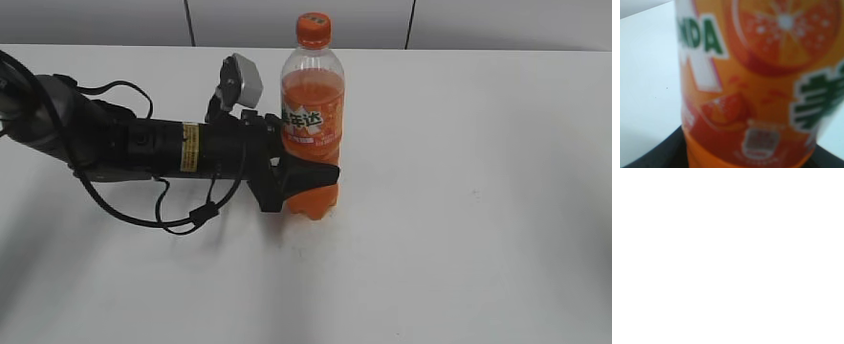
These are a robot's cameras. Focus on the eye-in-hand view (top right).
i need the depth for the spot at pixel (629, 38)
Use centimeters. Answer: 34.9cm.
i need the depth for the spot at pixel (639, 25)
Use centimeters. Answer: 40.6cm.
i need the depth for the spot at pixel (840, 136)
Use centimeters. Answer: 21.8cm.
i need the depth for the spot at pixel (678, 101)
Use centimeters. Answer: 22.8cm.
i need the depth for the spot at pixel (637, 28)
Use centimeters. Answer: 39.1cm.
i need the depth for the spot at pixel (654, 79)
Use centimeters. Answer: 25.8cm.
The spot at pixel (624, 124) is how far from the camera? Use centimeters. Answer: 18.6cm.
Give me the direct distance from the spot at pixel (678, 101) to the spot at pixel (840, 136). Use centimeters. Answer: 21.1cm.
